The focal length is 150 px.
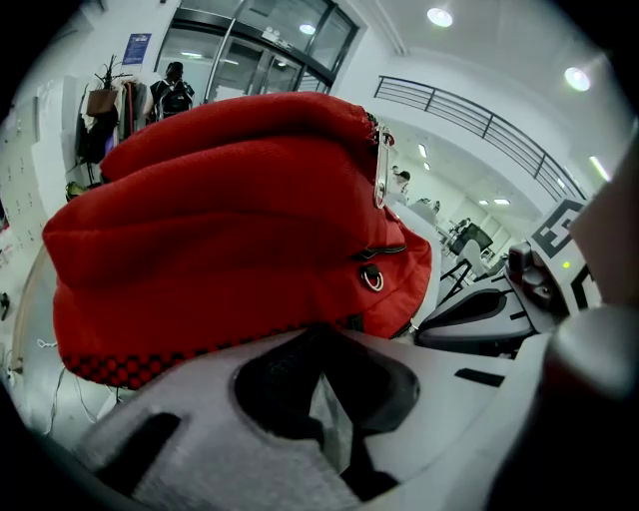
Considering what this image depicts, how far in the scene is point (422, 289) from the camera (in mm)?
173

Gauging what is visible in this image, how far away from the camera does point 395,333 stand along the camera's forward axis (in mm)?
123

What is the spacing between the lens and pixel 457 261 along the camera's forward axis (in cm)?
128.1

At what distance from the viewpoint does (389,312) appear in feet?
0.435

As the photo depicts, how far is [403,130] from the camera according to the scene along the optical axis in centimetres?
315.7

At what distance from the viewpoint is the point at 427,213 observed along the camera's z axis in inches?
50.16

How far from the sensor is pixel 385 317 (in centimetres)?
12.7
